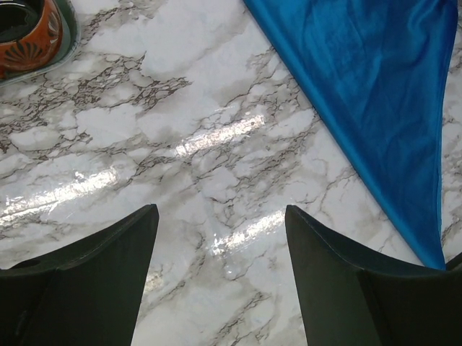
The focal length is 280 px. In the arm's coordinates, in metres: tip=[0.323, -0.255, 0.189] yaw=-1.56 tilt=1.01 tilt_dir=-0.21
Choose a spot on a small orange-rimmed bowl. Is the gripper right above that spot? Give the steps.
Small orange-rimmed bowl: at (31, 50)
Spot straight below the gripper: (175, 207)
Offset right in the picture: about -0.127 m
Offset up in the picture: about 0.129 m
Picture right, in the arm's axes = (cos(yaw), sin(yaw)) = (cos(-1.56), sin(-1.56)) = (0.011, -1.000)
Picture up, in the arm's axes = (-sin(yaw), cos(yaw)) = (1.000, 0.011)
Move = offset right * picture right + offset up * picture up = -0.127 * (0.011, -1.000) + 0.129 * (1.000, 0.011) = (0.128, 0.128) m
New position = tip + move = (0.323, -0.255) + (0.128, 0.128) = (0.451, -0.127) m
Length of the move = sqrt(0.128^2 + 0.128^2) = 0.181 m
Lined up (within 0.02 m)? 0.181 >= 0.02, so no
